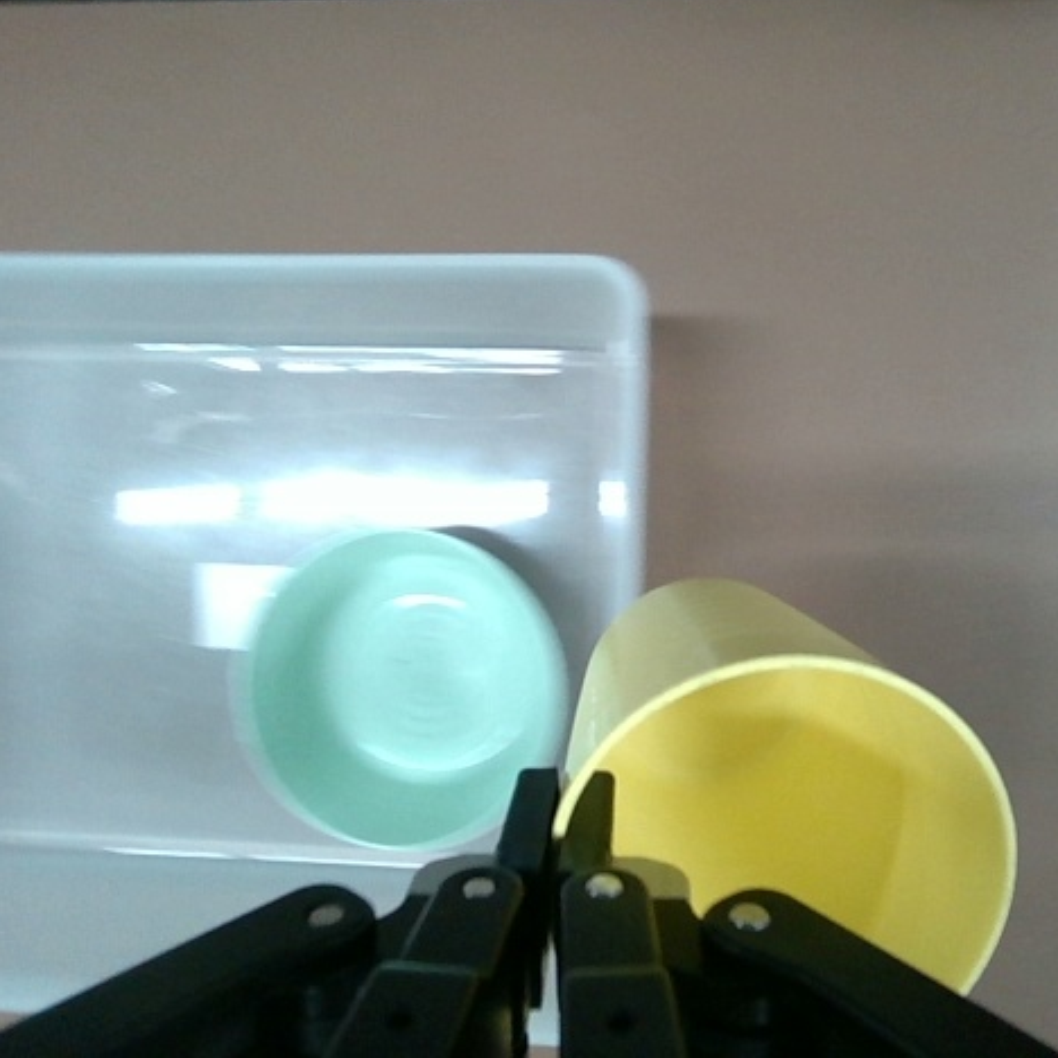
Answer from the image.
Ignore everything else; how wide is the mint-green bowl seen at (x=401, y=695)?
A: 3.2 inches
B: 2.1 inches
C: 4.9 inches
D: 1.3 inches
C
Between the yellow cup seen at (x=774, y=758) and the mint-green bowl seen at (x=401, y=695), how far is it?
A: 7.8 inches
B: 3.8 inches
C: 1.8 inches
A
checking depth order, the yellow cup seen at (x=774, y=758) or the mint-green bowl seen at (x=401, y=695) nearer the camera?
A: the yellow cup
B: the mint-green bowl
A
